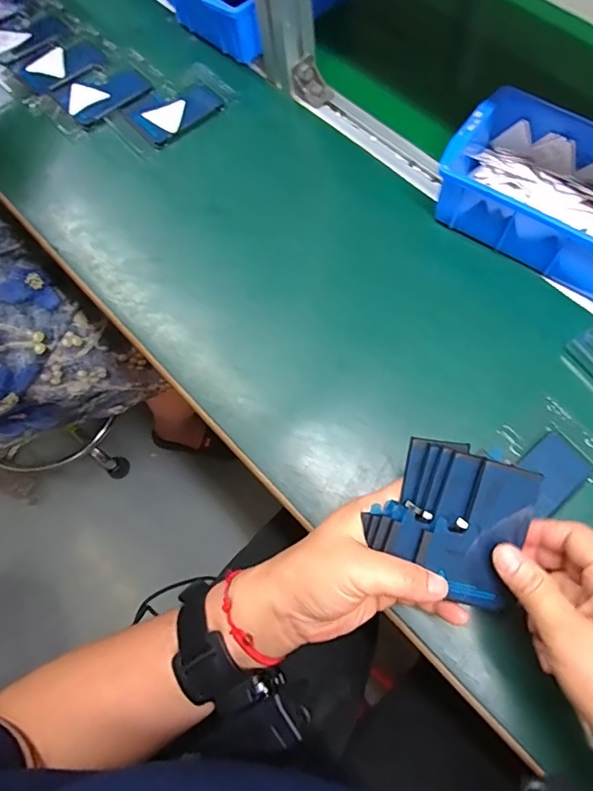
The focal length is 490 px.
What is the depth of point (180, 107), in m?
0.522
